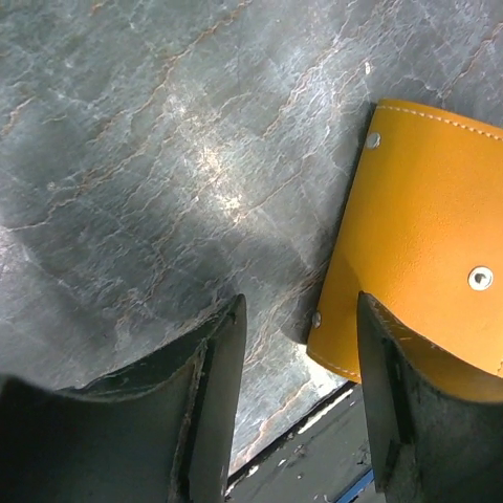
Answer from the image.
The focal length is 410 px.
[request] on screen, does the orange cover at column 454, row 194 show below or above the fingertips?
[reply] Above.
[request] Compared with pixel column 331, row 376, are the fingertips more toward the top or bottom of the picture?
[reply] Top.
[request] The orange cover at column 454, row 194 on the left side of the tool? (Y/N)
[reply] N.
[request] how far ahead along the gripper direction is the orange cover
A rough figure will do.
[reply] 27 mm.
